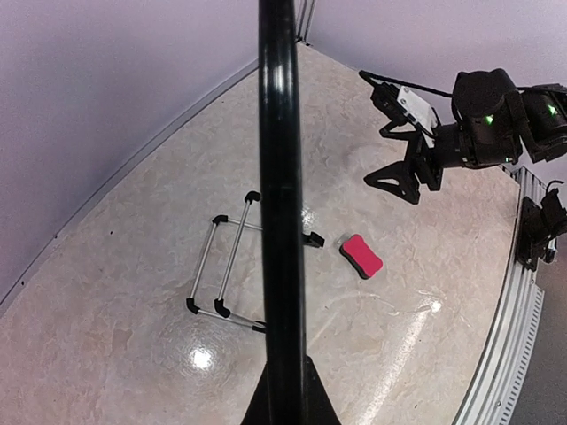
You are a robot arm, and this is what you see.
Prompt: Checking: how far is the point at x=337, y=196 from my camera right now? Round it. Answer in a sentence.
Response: The camera is 54 centimeters from the point at x=337, y=196.

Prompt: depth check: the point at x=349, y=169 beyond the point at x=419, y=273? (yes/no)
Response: Yes

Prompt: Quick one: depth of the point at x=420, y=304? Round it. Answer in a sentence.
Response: The point at x=420, y=304 sits about 47 centimeters away.

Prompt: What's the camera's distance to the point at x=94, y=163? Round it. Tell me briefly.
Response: 46 centimeters, roughly.

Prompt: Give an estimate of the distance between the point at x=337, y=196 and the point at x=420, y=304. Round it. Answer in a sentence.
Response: My estimate is 24 centimeters.

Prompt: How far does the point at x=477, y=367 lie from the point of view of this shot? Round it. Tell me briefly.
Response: Approximately 43 centimeters.

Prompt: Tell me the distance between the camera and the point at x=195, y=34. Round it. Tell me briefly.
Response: 48 centimeters, roughly.

